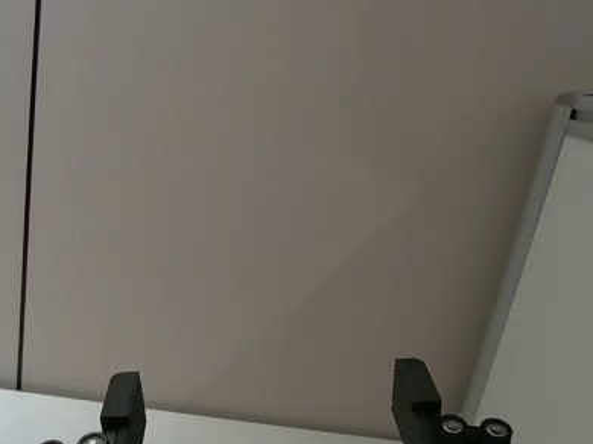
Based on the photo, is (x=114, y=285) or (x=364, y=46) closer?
(x=364, y=46)

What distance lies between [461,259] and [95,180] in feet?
1.07

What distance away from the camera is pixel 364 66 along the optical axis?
485mm

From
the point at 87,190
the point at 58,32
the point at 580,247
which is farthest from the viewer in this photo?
the point at 87,190

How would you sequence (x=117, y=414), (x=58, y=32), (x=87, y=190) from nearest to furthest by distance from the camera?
(x=117, y=414)
(x=58, y=32)
(x=87, y=190)

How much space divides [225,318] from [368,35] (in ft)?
0.90

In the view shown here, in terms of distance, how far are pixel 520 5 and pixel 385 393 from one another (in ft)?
1.17

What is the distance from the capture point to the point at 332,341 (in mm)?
560

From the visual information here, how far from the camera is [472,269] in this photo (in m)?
0.54

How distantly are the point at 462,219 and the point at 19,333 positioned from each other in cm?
41.9

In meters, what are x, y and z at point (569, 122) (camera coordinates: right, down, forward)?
(0.205, -0.075, 0.468)

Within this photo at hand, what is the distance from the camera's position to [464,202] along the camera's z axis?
52.3 centimetres

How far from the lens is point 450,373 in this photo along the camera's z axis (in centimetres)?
57.3

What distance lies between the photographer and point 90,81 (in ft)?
1.57

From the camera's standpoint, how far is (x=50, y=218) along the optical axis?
513 millimetres

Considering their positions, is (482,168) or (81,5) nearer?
(81,5)

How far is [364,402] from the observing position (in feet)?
1.91

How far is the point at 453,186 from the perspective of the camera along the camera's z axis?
1.700 feet

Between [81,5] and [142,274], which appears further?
[142,274]

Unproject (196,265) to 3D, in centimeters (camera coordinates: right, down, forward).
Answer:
(-9.0, 3.9, 53.3)

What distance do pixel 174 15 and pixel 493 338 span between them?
37.4 cm

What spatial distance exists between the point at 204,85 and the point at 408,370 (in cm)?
36.6

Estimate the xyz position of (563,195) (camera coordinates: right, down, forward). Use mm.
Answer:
(197, -20, 458)
